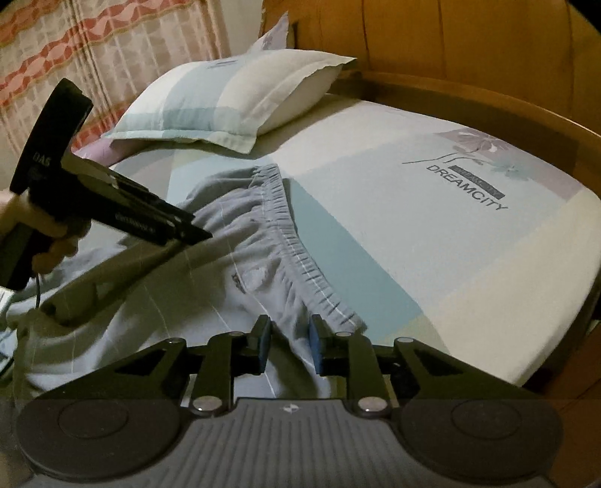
Distance, the surface at <383, 128> to the surface at <137, 268>?

16.0 in.

Is it the case that the surface at <137, 268> lies farther from the camera than the pillow at <240, 101>?

No.

Which of the surface at <383, 128> and the bed at <470, 240> is at the greater distance from the camera?

The surface at <383, 128>.

What is the distance between the camera and the surface at <187, 334>?

6.5 in.

How far away does the surface at <260, 203> sit from the point where this was shot?

10.4 in.

Camera-to-surface at <423, 445> range?

1.6 in.

Give me the range from the camera to the surface at <107, 231>.

14.4 in.

